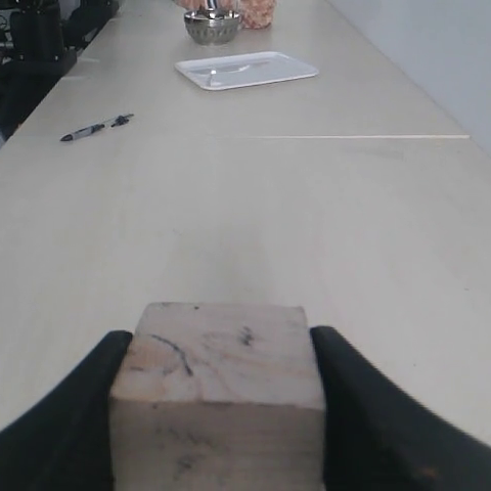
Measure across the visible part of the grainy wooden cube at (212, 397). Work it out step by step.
Physical size: about 3.6 cm
Opposite edges: (110, 397), (323, 397)
Apparent size = 323 - 110 = 213 px
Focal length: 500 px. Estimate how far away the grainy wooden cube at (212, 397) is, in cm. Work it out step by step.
Depth = focal length * physical size / apparent size = 500 * 3.6 / 213 = 8.5 cm
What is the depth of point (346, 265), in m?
0.502
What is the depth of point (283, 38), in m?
1.223
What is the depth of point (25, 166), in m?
0.684
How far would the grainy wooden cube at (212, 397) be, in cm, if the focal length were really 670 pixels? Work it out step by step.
Depth = focal length * physical size / apparent size = 670 * 3.6 / 213 = 11.3 cm
